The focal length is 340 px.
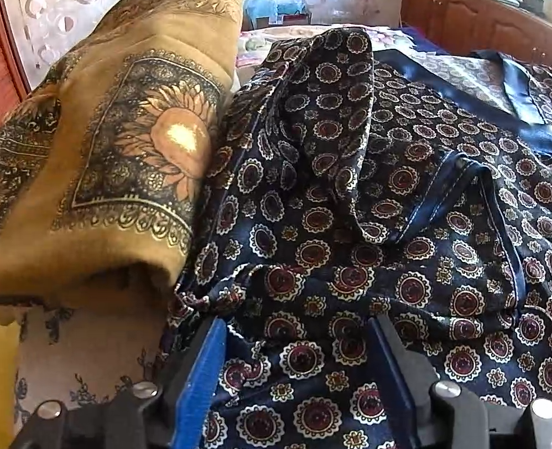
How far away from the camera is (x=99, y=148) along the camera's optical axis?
0.356 ft

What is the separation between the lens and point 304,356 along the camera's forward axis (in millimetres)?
111

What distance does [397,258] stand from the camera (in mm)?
126

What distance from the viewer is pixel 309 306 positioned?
0.12 metres

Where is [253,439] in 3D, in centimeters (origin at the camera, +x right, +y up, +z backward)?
(-0.8, -6.9, -9.4)

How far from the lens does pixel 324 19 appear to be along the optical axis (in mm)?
1716

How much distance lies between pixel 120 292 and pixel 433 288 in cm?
11.6

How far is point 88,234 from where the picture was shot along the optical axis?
0.09 meters

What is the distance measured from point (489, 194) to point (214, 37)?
163mm

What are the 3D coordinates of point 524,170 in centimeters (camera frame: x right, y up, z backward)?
(14.8, 3.4, -16.1)

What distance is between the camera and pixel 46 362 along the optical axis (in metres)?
0.11

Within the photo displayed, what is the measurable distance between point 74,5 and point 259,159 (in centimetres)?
193.7

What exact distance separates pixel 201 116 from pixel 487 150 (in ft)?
0.53

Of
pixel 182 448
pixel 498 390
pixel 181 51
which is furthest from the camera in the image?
pixel 181 51

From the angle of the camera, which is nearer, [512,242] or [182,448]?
[182,448]

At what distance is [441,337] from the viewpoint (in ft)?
0.35

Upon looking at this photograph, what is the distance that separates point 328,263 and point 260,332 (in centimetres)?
3.7

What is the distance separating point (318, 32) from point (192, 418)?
127.0cm

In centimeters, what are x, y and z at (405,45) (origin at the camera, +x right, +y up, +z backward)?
(46.3, 66.4, -106.1)

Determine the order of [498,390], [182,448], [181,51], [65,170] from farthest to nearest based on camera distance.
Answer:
[181,51], [65,170], [498,390], [182,448]

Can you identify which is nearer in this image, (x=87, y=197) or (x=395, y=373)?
(x=395, y=373)

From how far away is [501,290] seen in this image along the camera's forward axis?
11.0cm

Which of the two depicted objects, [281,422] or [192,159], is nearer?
[281,422]
